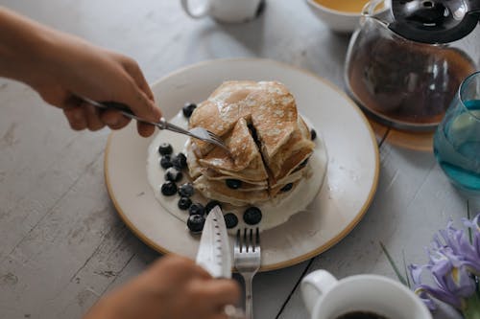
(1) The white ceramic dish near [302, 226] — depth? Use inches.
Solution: Its depth is about 32.1in.
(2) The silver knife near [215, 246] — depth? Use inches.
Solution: Its depth is about 27.5in.
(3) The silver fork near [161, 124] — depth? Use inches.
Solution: Its depth is about 30.4in.
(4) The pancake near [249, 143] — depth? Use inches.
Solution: Its depth is about 31.9in.
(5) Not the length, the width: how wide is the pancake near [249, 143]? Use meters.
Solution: 0.124m
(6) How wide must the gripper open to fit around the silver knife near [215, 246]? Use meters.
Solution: Somewhere near 0.026m.
